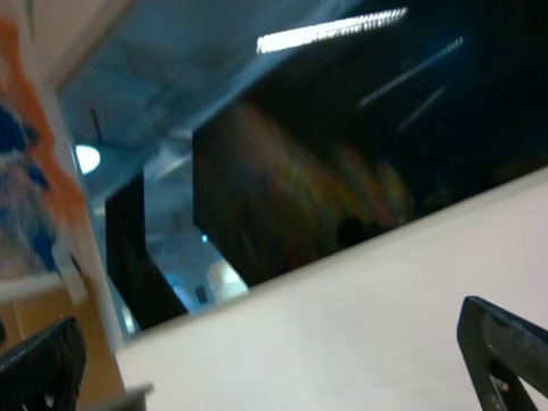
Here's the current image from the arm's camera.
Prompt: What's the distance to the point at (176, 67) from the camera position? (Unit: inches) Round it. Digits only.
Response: 40

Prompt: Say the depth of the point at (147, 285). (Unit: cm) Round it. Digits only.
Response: 103

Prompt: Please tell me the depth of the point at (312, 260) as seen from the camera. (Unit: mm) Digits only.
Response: 767

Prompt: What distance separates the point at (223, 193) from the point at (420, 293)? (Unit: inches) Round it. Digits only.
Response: 19

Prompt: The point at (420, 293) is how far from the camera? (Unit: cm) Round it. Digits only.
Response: 63

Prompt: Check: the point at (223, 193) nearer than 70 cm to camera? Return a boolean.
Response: false

